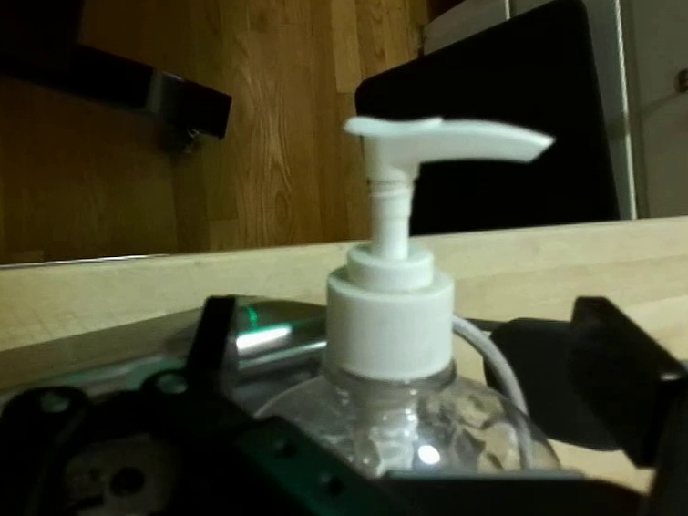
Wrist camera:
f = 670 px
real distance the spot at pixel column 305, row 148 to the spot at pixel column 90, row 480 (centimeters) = 117.0
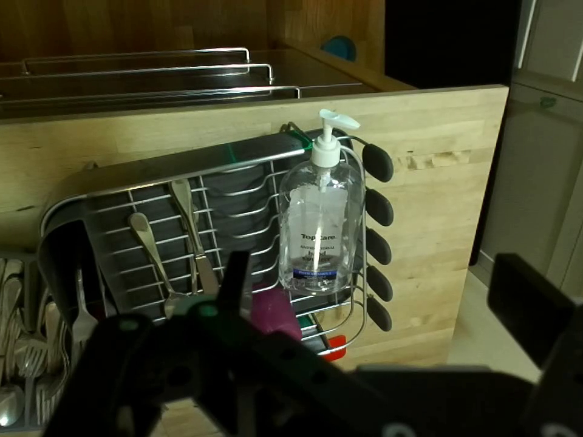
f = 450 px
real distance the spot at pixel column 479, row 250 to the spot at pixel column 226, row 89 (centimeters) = 101.8
